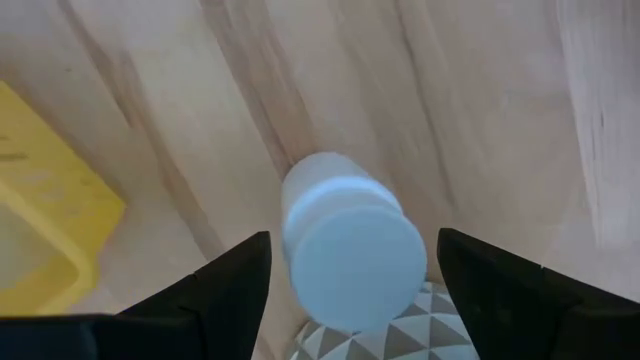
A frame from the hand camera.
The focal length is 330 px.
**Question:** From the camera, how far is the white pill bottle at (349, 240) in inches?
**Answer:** About 3.1 inches

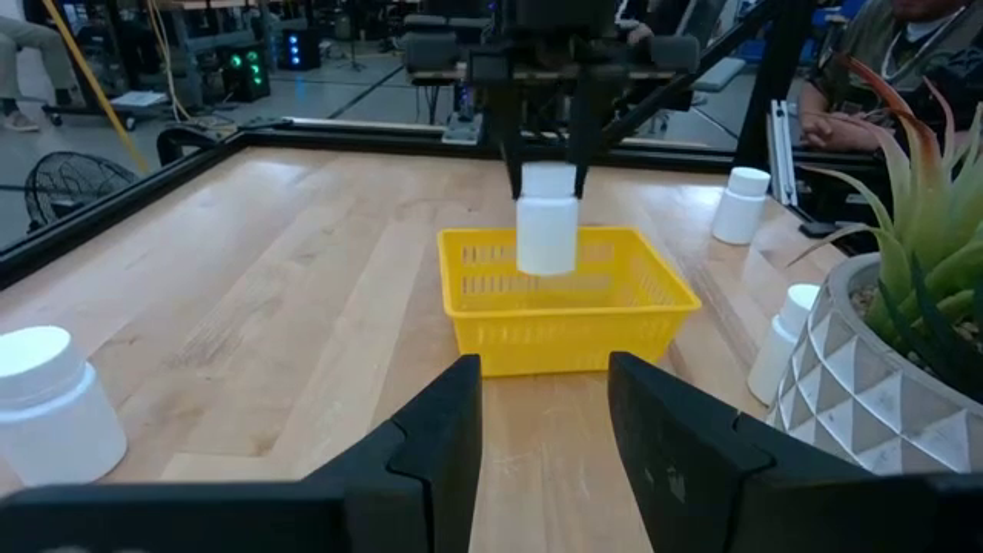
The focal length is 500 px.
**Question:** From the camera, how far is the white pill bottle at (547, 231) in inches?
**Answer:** About 12.7 inches

